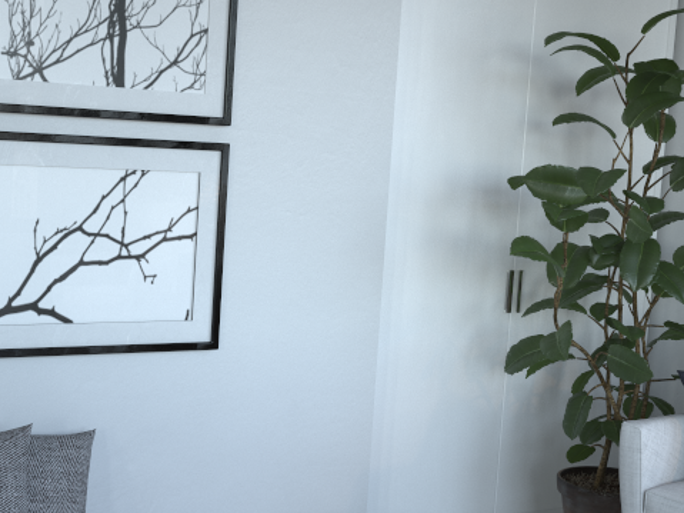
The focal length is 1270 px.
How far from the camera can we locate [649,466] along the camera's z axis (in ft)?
10.4

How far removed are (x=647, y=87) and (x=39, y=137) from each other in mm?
1623

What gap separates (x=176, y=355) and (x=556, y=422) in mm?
1434

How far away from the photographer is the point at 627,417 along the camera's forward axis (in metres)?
3.87

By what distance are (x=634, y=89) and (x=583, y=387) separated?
0.91 m

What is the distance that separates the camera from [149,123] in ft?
10.00

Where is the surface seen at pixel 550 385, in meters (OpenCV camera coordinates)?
(0.65, 0.40, 4.02)

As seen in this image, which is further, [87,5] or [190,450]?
[190,450]

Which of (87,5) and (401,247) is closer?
(87,5)

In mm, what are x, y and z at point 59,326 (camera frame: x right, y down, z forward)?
(-669, 166, 2958)

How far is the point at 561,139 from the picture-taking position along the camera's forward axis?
12.9 feet

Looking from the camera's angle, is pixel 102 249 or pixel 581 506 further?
pixel 581 506

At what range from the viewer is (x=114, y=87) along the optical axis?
9.74 ft

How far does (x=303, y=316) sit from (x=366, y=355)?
239 millimetres

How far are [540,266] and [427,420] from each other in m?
0.60

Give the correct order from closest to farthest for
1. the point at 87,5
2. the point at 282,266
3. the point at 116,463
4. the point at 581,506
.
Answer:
the point at 87,5
the point at 116,463
the point at 282,266
the point at 581,506

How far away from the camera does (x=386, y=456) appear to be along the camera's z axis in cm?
369

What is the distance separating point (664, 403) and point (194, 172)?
148cm

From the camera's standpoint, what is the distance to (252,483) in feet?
10.9

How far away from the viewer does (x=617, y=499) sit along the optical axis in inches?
139

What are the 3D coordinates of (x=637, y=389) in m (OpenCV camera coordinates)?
(0.83, 0.38, 3.65)

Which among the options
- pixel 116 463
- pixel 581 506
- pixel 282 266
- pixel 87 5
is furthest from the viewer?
pixel 581 506

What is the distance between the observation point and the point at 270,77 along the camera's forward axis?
3.22 m
